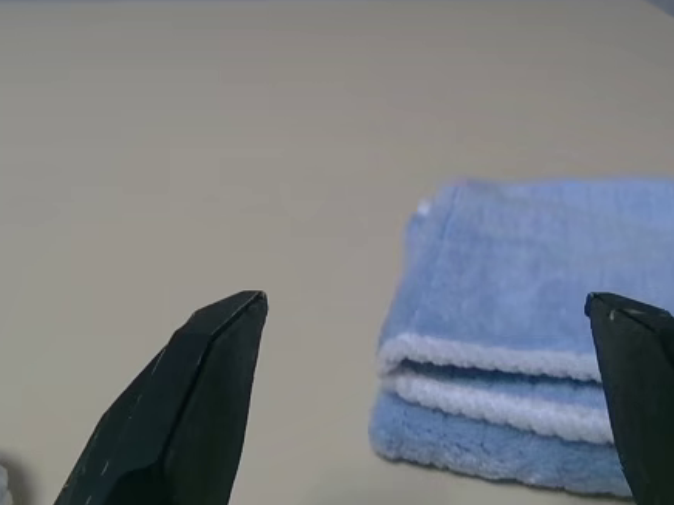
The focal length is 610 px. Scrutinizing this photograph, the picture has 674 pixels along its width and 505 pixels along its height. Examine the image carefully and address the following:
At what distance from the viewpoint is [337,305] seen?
0.265 metres

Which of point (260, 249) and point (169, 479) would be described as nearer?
point (169, 479)

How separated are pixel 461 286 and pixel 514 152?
227mm

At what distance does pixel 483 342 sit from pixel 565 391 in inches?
1.06

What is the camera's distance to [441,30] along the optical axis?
723mm

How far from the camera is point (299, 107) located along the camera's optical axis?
494 mm

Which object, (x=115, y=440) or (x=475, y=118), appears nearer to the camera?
(x=115, y=440)

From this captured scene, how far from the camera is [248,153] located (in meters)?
0.416

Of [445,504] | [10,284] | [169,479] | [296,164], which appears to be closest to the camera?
[169,479]

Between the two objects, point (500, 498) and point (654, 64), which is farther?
point (654, 64)

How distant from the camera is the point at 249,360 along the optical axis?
11.3 cm

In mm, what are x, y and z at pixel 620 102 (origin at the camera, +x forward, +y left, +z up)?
(484, -229, 121)

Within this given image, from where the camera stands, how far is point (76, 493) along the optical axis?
0.073 meters

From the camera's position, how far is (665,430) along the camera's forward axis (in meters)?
0.089

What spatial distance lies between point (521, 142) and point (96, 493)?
1.290 ft

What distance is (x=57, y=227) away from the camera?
13.21 inches

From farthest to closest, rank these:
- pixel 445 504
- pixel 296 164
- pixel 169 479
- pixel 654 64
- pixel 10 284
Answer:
pixel 654 64, pixel 296 164, pixel 10 284, pixel 445 504, pixel 169 479

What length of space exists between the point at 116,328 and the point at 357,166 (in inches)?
7.53

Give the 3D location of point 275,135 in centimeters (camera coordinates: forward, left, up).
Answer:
(44.4, 4.3, 8.4)

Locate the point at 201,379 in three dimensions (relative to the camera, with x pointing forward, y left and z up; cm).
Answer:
(9.2, 2.0, -1.9)

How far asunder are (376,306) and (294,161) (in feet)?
0.543

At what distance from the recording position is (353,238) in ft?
1.031

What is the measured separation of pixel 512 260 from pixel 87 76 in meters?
0.511
